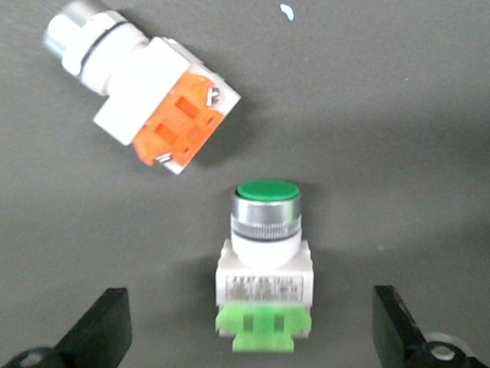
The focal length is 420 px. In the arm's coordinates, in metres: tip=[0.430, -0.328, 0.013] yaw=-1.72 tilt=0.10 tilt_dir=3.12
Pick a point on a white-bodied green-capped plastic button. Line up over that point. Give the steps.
White-bodied green-capped plastic button: pixel (263, 265)
Where the gripper would land: (252, 314)
Gap right in the image: about 0.005 m
Gap up in the image: about 0.021 m
Image right, in the arm's axes = (cos(yaw), sin(yaw)) = (cos(-1.72), sin(-1.72)) = (-0.149, -0.989)
Image up, in the arm's axes = (-sin(yaw), cos(yaw)) = (0.989, -0.149)
Move = gap right * image right + gap up * image up = 0.005 * (-0.149, -0.989) + 0.021 * (0.989, -0.149) = (0.020, -0.008) m
Goal = tip + move = (0.430, -0.328) + (0.020, -0.008) = (0.450, -0.336) m
Distance to move = sqrt(0.020^2 + (-0.008)^2) = 0.022 m
Lined up before moving (within 0.02 m)? 0.022 >= 0.02, so no
